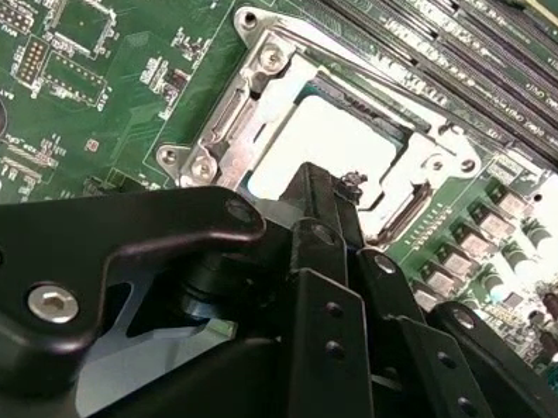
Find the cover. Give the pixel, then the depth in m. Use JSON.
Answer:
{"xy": [245, 110], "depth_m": 0.190}

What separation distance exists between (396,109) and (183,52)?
0.075 metres

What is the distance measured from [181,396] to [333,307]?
0.032m

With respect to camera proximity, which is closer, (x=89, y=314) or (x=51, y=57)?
(x=89, y=314)

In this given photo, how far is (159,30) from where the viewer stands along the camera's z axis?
184 mm

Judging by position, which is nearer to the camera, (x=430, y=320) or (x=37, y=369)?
(x=37, y=369)

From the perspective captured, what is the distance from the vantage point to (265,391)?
0.256 feet

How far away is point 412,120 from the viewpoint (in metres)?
0.196

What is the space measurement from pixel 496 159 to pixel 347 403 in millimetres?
156

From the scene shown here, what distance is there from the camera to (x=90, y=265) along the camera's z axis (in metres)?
0.079

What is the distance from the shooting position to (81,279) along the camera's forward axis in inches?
3.00

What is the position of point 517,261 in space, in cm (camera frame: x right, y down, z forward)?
(9.4, 2.1, 21.8)

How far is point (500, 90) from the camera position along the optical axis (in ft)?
0.627

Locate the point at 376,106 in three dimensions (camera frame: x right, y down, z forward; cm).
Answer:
(3.3, -3.5, 19.1)

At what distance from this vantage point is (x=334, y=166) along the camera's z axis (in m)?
0.197

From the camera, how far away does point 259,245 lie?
0.364 ft

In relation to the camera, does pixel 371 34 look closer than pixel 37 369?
No

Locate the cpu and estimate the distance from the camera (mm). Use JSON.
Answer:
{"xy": [323, 140], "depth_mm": 192}

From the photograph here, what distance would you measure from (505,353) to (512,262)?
0.120m
